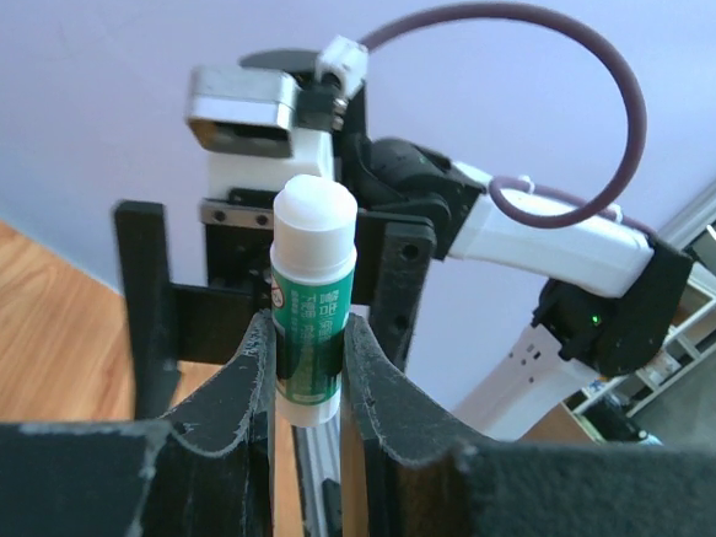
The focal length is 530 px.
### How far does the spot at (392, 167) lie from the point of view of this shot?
roughly 0.338 meters

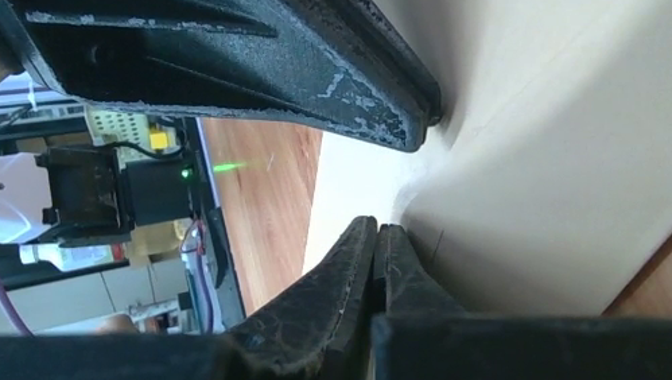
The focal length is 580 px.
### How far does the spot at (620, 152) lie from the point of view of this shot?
roughly 0.077 meters

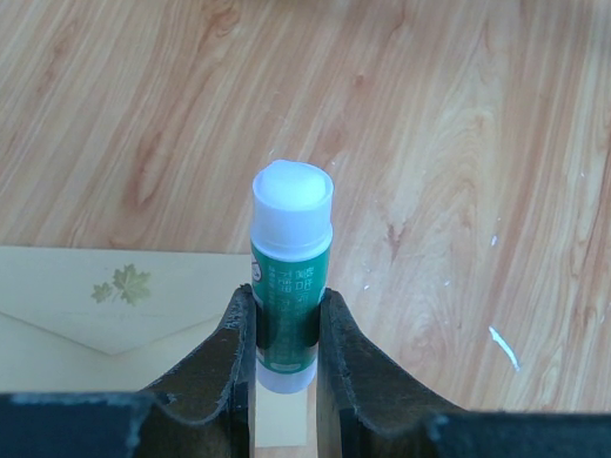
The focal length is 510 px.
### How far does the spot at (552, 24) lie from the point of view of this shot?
roughly 0.397 meters

